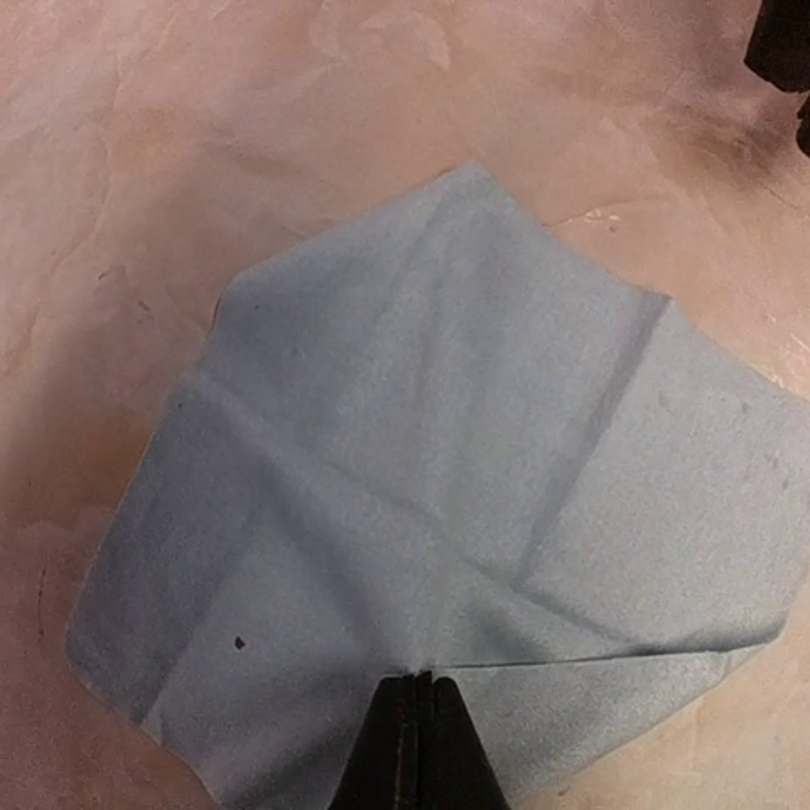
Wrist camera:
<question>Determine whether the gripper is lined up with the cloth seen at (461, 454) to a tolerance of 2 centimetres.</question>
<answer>no</answer>
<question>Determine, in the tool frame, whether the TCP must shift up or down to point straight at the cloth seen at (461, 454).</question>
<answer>up</answer>
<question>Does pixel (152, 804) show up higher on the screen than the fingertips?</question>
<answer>no</answer>
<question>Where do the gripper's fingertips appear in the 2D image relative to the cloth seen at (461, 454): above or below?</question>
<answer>below</answer>
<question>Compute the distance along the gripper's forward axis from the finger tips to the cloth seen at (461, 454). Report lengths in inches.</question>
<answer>1.2 inches</answer>
